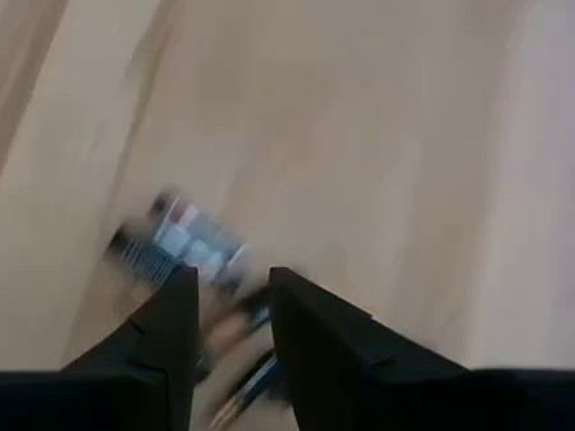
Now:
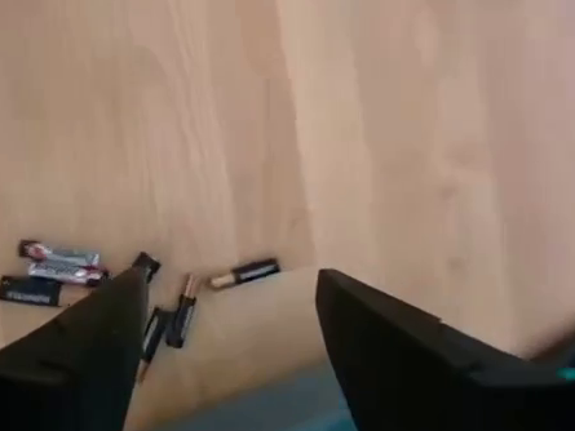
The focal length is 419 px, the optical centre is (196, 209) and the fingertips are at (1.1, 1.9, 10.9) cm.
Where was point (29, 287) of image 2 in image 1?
[144, 255]
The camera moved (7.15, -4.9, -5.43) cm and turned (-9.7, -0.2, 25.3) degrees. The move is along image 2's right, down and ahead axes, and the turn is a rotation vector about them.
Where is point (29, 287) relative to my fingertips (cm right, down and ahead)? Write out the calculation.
In image 1: (144, 255)
Lens distortion: small
Without the rotation = (144, 255) rotated by (9.7, 0.2, -25.3) degrees = (155, 203)
Shift in x = 155 − 29 = 126 px
Pixels from centre = 155 − 196 = -41 px
Depth = (focal length × move right − pixels from centre × move ahead) ÷ shift = (419 × 7.15 − (-41) × (-5.43)) ÷ 126 = (2995.85 − 222.63) ÷ 126 = 2773.22 ÷ 126 = 22.0 cm
Right of the camera = (x − centre x) × depth ÷ focal length = (29 − 196) × 22.0 ÷ 419 = -8.8 cm
Down from the camera = (y − centre y) × depth ÷ focal length = (287 − 209) × 22.0 ÷ 419 = 4.1 cm
Offset = (right, down, depth) − fingertips = (-8.8, 4.1, 22.0) − (1.1, 1.9, 10.9) = (-9.9, 2.2, 11.1) cm
Would closing now pinch that exact spot? no
